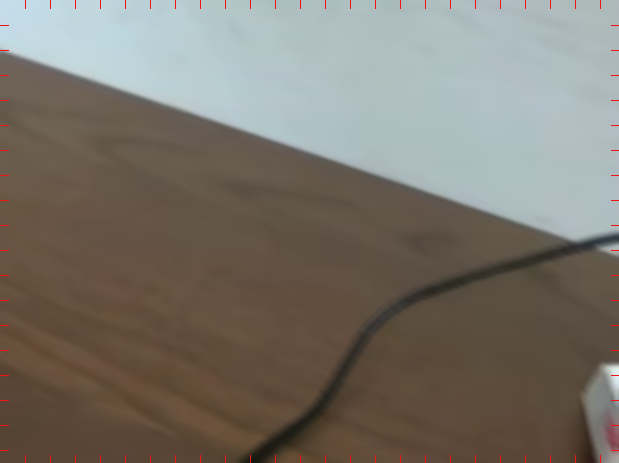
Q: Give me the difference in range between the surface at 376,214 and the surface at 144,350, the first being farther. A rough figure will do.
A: 20 cm more distance.
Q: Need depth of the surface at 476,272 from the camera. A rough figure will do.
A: Somewhere near 53 cm.
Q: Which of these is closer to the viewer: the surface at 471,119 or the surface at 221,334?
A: The surface at 221,334 is the nearer one.
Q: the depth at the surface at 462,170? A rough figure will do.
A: It's roughly 62 cm from the lens.
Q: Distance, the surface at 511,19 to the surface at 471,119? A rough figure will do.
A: Estimated: 8 cm.
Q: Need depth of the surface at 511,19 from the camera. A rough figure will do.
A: The camera is 56 cm from the surface at 511,19.
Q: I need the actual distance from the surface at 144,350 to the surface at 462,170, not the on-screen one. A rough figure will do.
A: About 34 cm apart.
